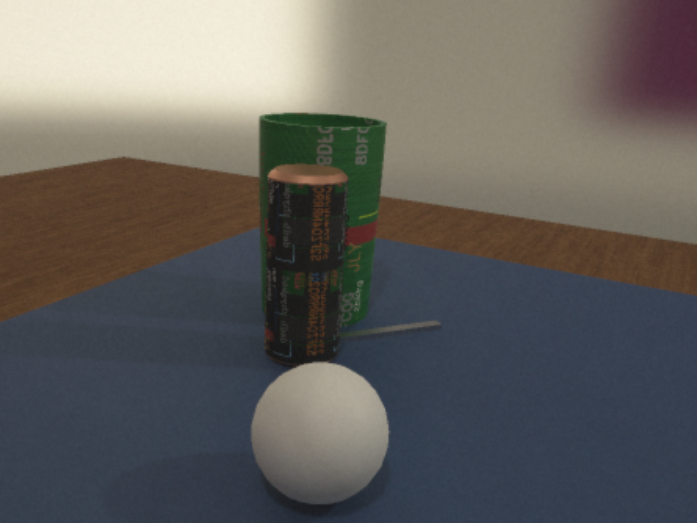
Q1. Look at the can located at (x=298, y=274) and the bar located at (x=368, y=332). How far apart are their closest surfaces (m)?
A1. 0.004 metres.

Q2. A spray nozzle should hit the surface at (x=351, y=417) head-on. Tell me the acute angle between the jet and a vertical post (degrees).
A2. 50°.

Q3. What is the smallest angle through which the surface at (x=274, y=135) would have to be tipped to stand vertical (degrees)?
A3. 1°.

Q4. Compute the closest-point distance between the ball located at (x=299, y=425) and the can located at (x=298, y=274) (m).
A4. 0.098 metres.

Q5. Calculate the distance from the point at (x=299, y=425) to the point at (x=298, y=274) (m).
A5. 0.158 metres.

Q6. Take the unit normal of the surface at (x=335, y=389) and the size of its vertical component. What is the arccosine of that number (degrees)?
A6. 24°.

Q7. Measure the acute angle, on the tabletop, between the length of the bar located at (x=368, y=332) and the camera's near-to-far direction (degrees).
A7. 64°.

